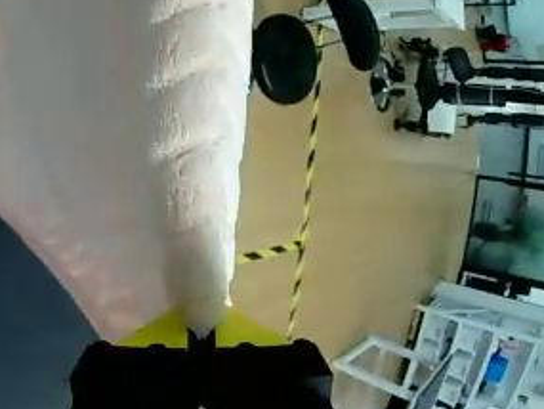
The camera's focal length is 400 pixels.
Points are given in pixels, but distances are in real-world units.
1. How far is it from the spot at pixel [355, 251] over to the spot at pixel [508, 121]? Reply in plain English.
My estimate is 1.27 m.
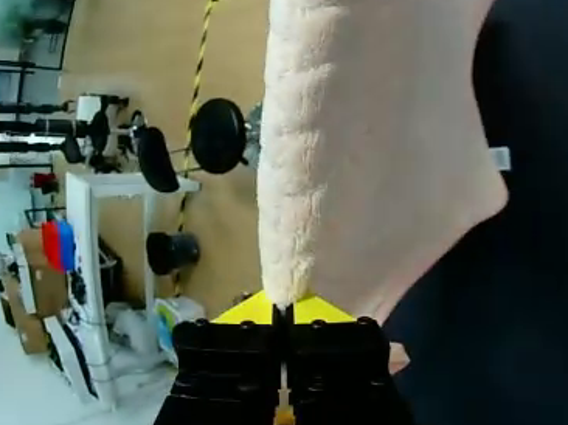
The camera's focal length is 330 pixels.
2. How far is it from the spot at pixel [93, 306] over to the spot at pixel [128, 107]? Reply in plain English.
My estimate is 1.53 m.
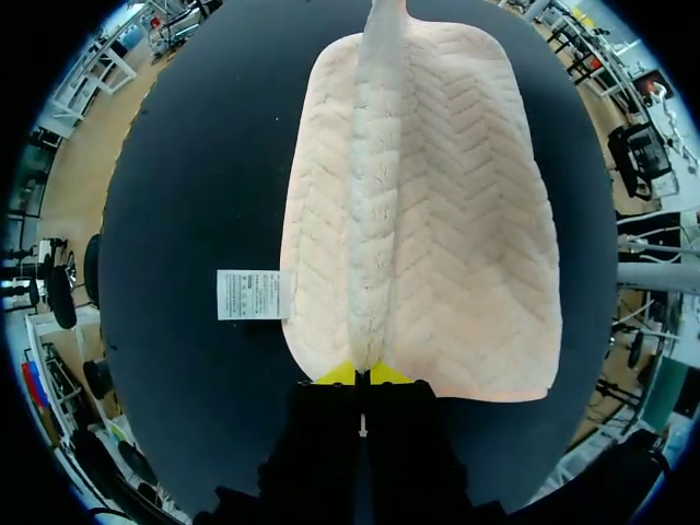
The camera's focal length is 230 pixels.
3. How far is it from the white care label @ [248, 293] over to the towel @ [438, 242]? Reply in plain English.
My estimate is 0.11 m.
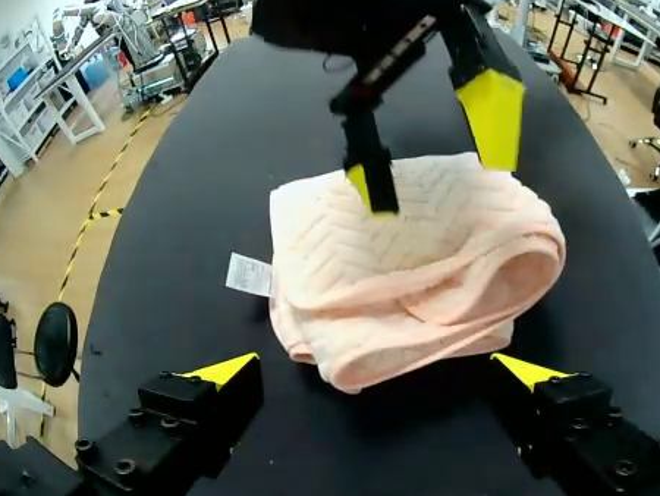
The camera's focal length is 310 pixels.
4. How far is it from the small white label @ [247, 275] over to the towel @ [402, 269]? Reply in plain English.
My estimate is 0.13 m.
